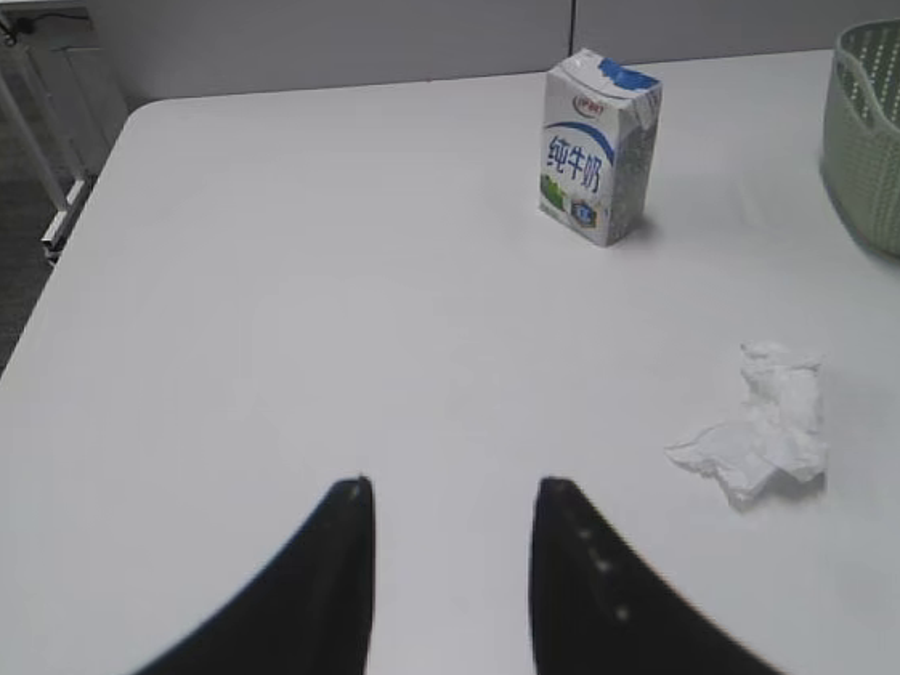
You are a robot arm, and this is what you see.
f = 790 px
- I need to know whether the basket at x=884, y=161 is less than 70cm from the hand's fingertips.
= yes
